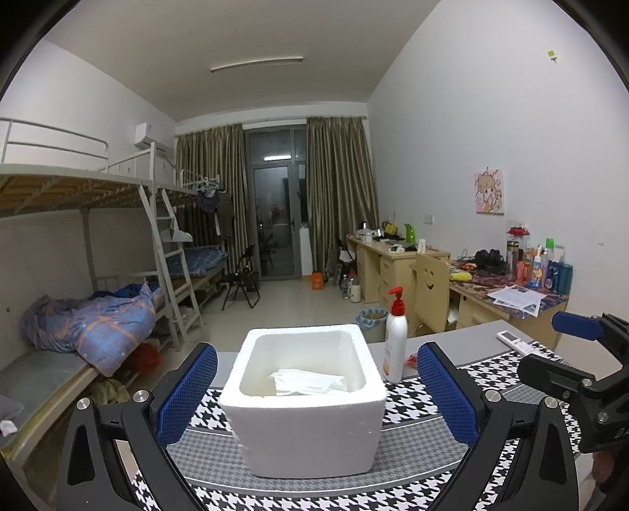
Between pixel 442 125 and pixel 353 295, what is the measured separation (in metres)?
2.17

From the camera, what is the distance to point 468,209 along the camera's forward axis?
5.169 ft

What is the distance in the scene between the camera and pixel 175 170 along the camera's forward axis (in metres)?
3.41

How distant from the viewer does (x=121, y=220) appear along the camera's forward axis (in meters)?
2.19

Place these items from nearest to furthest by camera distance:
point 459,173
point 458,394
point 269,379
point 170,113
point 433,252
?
point 458,394 → point 269,379 → point 459,173 → point 433,252 → point 170,113

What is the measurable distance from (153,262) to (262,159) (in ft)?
7.99

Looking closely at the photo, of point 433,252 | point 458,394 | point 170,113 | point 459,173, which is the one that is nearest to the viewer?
point 458,394

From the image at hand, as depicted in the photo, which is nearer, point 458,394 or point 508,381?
point 458,394

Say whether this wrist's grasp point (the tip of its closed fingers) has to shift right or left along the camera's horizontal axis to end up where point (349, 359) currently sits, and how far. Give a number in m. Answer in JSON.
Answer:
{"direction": "right", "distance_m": 0.049}

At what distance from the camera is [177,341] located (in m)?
1.88

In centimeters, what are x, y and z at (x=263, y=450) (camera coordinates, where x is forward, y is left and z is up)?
(22.4, 6.2, -20.7)

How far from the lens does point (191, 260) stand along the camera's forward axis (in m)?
3.10

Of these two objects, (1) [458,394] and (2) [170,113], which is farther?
(2) [170,113]

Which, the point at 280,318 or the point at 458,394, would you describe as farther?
the point at 280,318

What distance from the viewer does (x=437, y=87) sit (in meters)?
1.51

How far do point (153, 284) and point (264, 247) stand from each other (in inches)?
96.63

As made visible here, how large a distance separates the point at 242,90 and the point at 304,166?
169.0 centimetres

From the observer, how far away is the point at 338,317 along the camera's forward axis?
256.5cm

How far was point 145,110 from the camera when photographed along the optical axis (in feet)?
7.46

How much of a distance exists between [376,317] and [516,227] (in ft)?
4.18

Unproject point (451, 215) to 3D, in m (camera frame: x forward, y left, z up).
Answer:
(1.824, -1.172, 0.508)

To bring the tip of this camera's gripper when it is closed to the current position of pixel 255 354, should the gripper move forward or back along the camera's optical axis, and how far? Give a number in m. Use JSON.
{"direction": "forward", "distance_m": 0.197}

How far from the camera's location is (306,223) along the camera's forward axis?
4008 millimetres

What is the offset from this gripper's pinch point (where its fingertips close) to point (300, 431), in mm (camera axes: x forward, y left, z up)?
(85, 16, -130)

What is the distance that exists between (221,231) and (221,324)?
1.52 meters

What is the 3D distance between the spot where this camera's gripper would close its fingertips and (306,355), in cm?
25.8

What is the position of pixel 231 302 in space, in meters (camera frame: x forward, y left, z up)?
(3.163, 1.162, -0.393)
